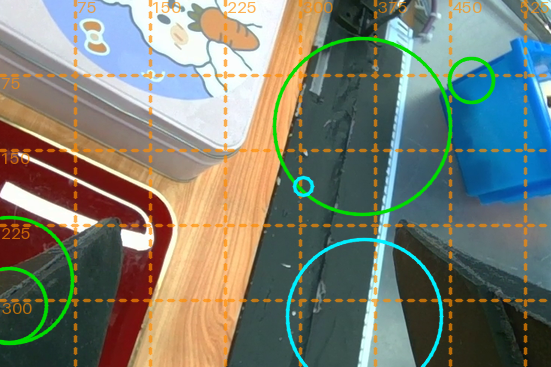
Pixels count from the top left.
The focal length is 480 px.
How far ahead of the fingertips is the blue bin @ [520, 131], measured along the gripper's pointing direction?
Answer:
26.9 cm.
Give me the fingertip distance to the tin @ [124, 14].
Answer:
21.2 cm in a straight line.
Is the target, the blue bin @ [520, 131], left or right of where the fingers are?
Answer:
The answer is right.
